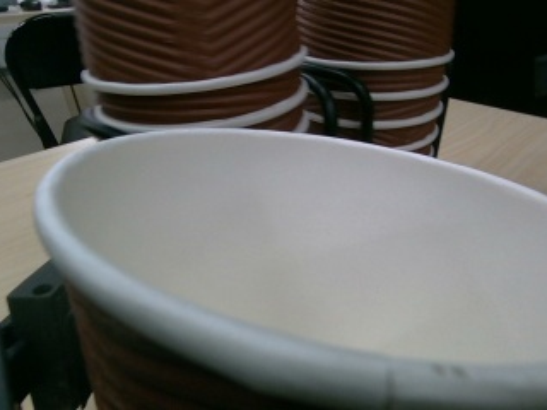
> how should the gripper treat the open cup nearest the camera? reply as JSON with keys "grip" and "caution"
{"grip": "light hold on the side wall or rim", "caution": "looks like thin paper, so squeezing hard could crush it"}
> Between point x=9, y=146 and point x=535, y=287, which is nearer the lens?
point x=535, y=287
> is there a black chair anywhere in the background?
Yes, there's a black chair at the upper left.
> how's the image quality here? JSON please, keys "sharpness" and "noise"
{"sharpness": "soft, fine detail is lacking", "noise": "some grain visible"}
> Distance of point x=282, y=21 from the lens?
12.7 cm
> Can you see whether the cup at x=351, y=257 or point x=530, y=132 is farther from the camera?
point x=530, y=132
